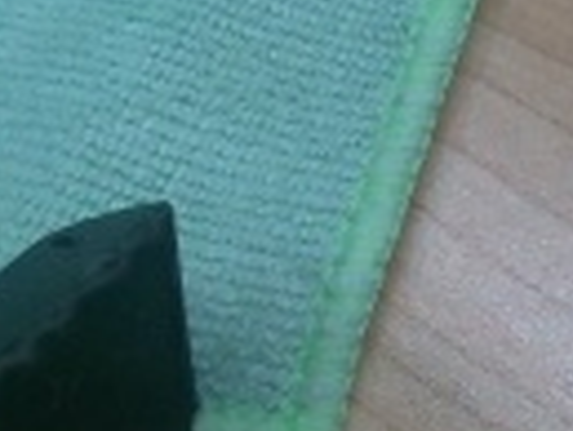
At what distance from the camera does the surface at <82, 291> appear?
3.1 inches
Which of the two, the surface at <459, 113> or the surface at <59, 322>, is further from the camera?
the surface at <459, 113>
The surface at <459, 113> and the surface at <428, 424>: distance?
1.5 inches
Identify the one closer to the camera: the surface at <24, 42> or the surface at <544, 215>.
the surface at <544, 215>
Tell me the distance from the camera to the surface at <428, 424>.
4.0 inches
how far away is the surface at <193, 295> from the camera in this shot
4.4 inches
